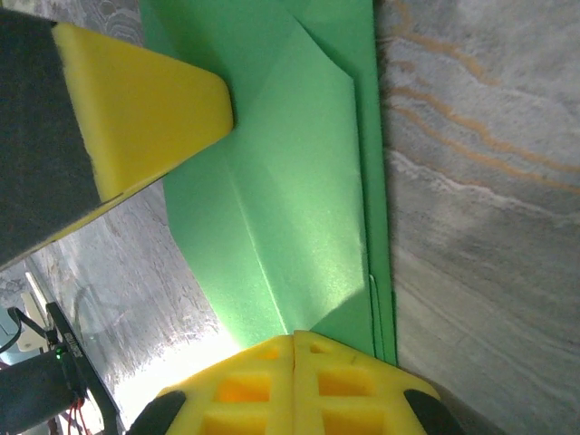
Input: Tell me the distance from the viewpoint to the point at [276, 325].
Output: 10.1cm
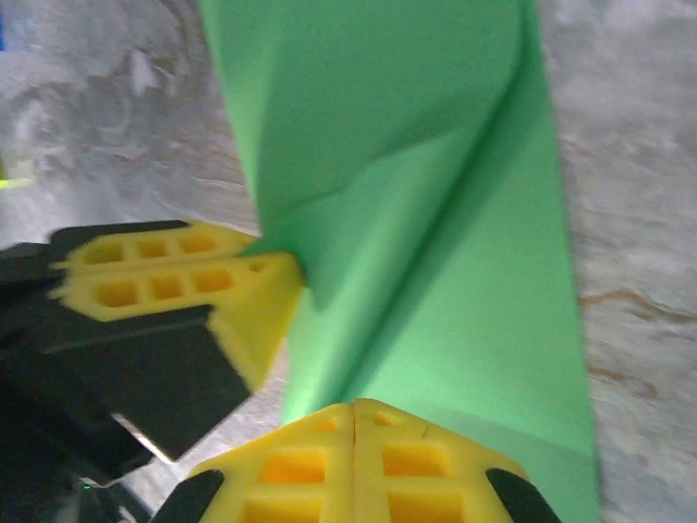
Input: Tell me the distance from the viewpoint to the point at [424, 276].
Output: 10.7cm
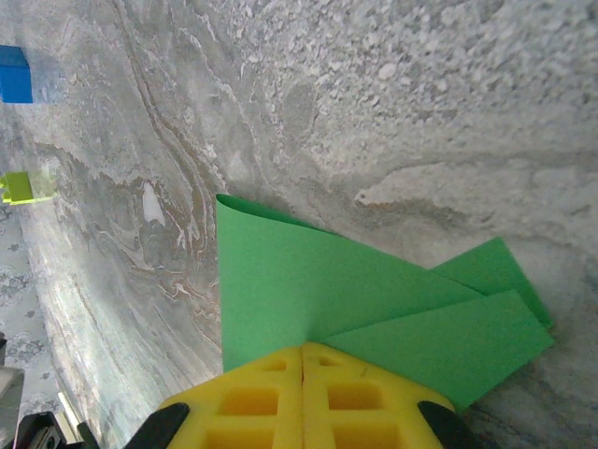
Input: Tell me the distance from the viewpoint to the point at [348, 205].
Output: 7.6cm
